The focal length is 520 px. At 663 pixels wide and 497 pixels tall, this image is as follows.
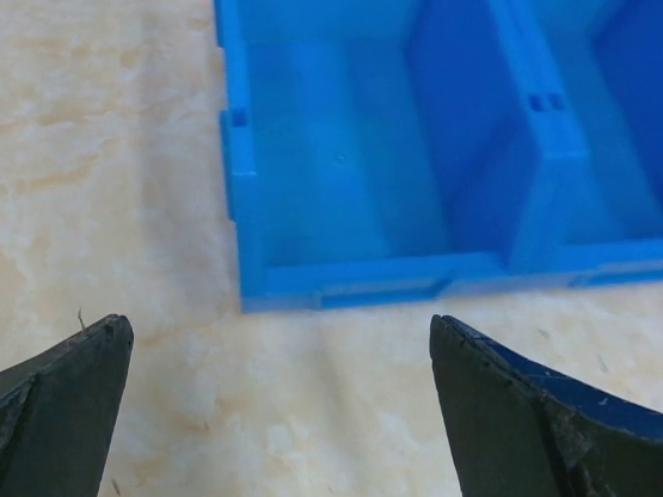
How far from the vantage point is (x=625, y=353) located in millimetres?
332

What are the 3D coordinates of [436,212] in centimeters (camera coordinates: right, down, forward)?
(6.8, -2.4, 35.1)

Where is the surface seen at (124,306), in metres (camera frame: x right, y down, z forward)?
(-0.125, 0.035, 0.299)

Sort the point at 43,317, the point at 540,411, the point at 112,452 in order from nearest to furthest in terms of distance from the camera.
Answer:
the point at 540,411, the point at 112,452, the point at 43,317

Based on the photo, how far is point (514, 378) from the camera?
0.10 metres

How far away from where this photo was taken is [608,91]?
416mm

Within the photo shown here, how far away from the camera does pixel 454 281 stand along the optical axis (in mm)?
279

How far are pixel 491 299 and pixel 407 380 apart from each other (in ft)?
0.25

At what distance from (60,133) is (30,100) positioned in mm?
38

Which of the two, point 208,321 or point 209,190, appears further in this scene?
point 209,190

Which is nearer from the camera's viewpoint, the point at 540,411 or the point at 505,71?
the point at 540,411

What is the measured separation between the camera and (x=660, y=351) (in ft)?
1.10

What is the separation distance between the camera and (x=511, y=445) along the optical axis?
0.10m

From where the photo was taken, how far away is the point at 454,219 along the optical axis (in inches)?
13.33

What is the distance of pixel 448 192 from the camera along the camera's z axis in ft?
1.13

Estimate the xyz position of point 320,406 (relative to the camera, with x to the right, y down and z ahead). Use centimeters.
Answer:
(-0.7, 9.0, 29.2)

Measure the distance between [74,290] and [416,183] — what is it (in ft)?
0.76

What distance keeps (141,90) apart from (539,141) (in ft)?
0.88

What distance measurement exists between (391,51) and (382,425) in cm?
27.4

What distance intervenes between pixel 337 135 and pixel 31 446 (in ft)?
1.01

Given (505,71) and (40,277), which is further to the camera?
(40,277)

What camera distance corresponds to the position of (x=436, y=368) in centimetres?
14.5

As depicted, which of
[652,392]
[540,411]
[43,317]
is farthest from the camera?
[652,392]
